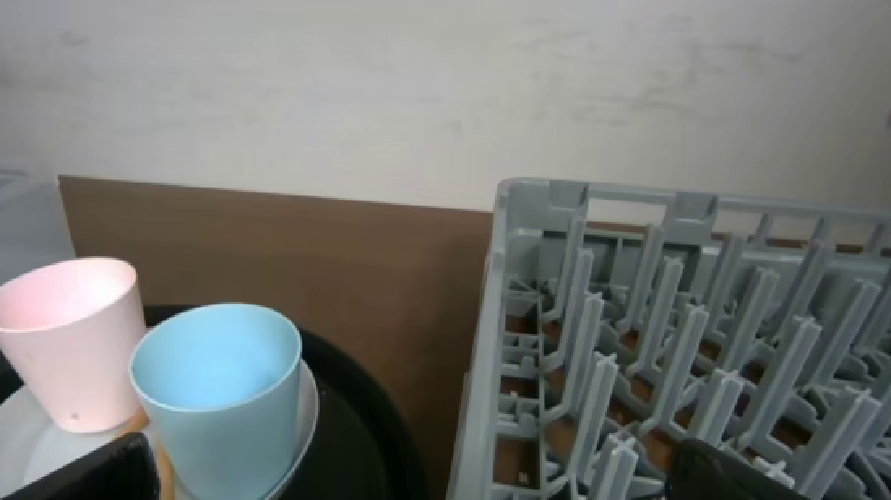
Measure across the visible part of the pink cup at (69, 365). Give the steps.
Actual size ≈ 10.0 cm
Endpoints: (52, 265), (82, 433)
Size in pixels = sqrt((82 - 52)^2 + (433 - 265)^2) = 171 px
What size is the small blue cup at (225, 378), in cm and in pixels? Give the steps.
Actual size ≈ 9.5 cm
Endpoints: (191, 311), (277, 482)
Size in pixels = sqrt((277 - 191)^2 + (482 - 311)^2) = 191 px
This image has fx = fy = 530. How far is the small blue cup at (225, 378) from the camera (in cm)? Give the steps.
Depth = focal length * actual size / size in pixels = 530 * 9.5 / 191 = 26.4 cm
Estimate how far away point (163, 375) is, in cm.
25.3
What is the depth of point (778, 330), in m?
0.390
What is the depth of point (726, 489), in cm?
7.8
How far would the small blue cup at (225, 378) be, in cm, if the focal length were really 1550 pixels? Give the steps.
Depth = focal length * actual size / size in pixels = 1550 * 9.5 / 191 = 77.1 cm
